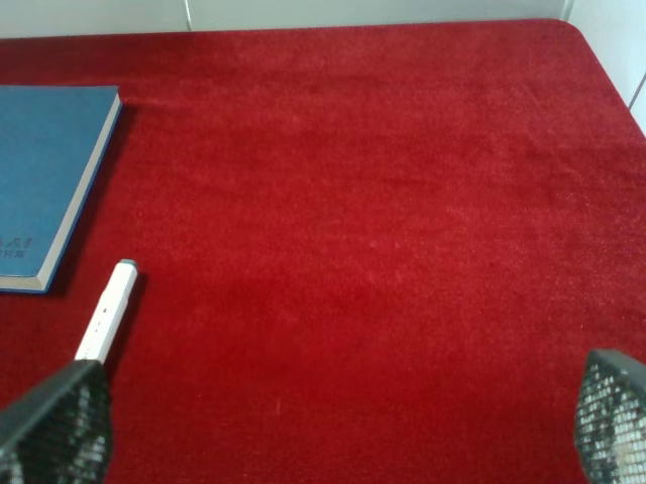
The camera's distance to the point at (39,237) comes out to 0.422 metres.
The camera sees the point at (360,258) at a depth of 0.429 metres.
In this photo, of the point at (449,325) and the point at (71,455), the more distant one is the point at (449,325).
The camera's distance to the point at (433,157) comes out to 0.494 metres.
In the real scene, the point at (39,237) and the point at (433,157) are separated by 0.301 metres, point to point.
